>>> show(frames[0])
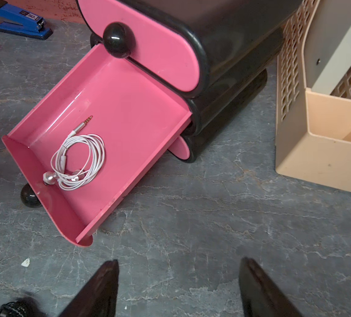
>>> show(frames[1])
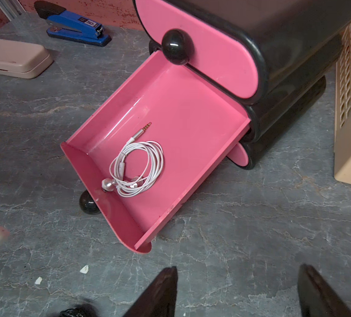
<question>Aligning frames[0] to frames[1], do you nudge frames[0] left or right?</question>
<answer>right</answer>
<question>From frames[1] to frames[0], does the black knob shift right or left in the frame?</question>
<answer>left</answer>
